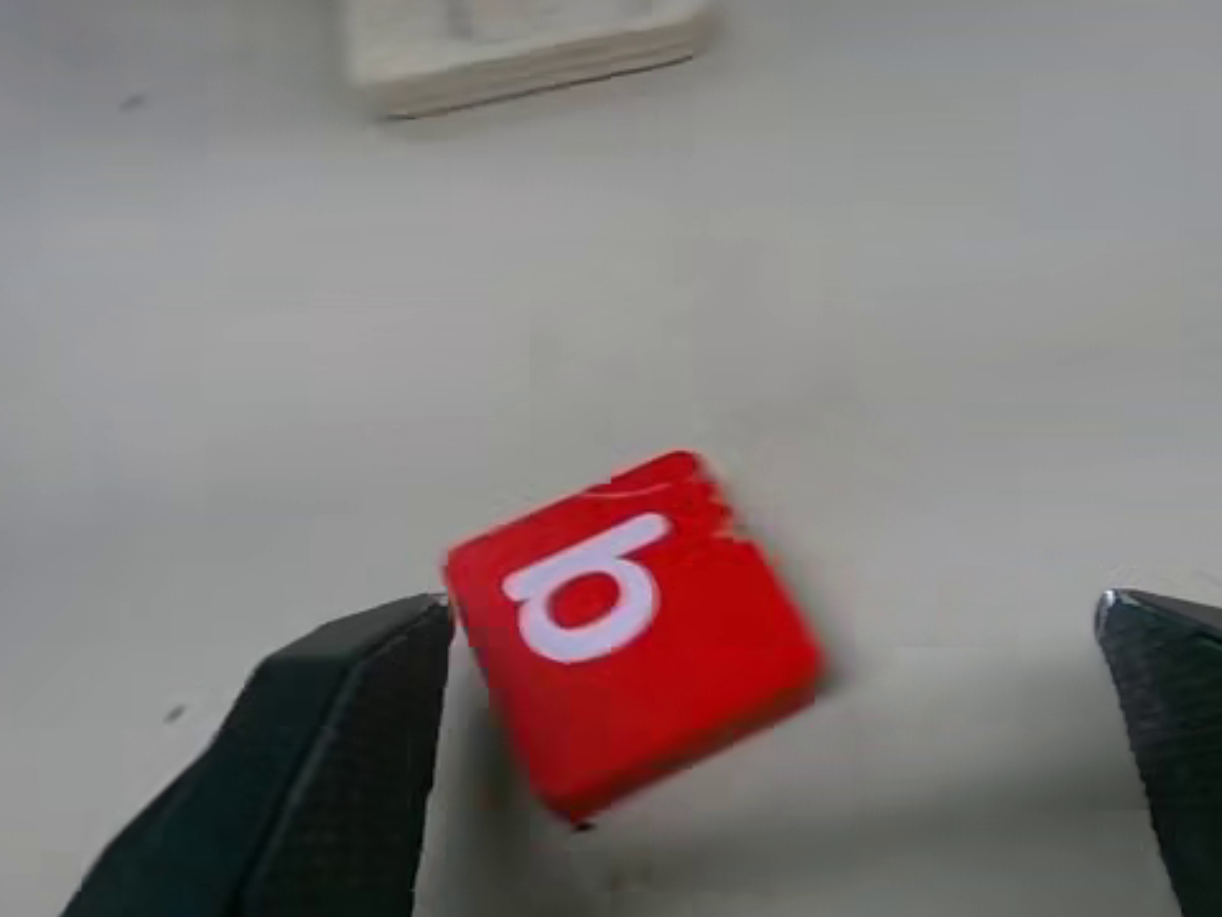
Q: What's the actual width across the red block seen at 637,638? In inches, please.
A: 1.3 in wide.
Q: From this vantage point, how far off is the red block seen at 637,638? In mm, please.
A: 106 mm from the camera.
